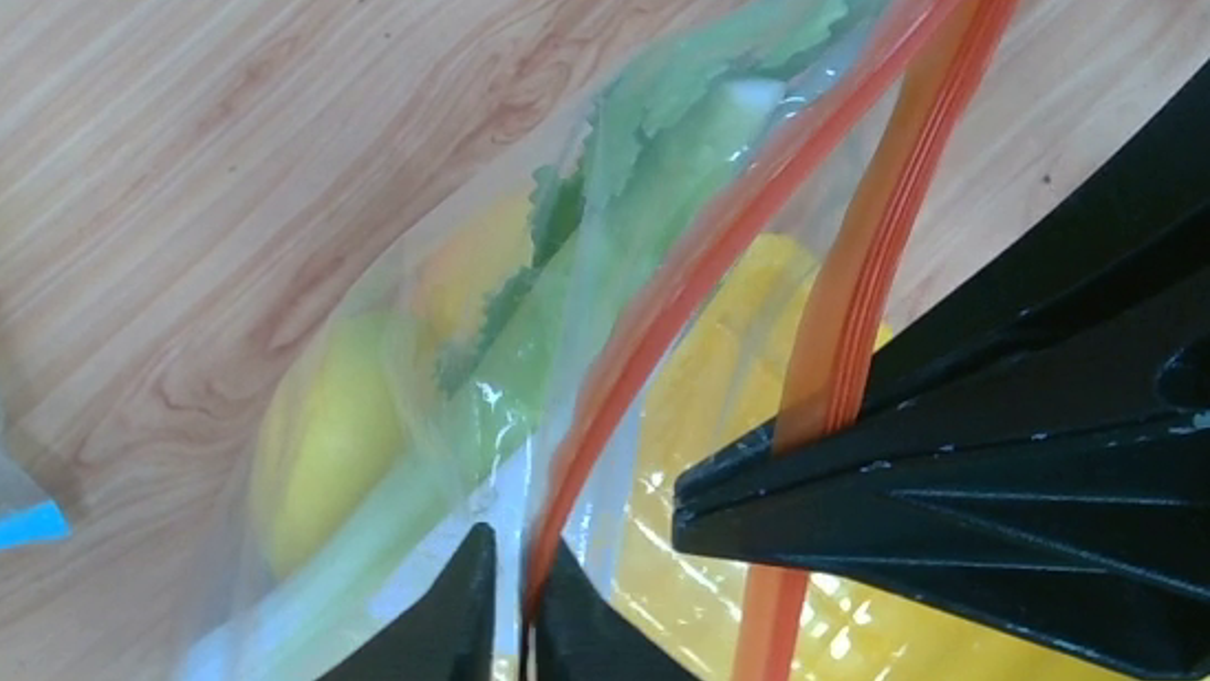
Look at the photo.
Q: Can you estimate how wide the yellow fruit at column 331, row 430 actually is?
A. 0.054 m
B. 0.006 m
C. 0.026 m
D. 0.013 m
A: A.
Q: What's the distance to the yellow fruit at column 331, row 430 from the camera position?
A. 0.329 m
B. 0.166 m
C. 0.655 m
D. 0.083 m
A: A.
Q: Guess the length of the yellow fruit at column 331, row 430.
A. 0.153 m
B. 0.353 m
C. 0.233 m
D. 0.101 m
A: D.
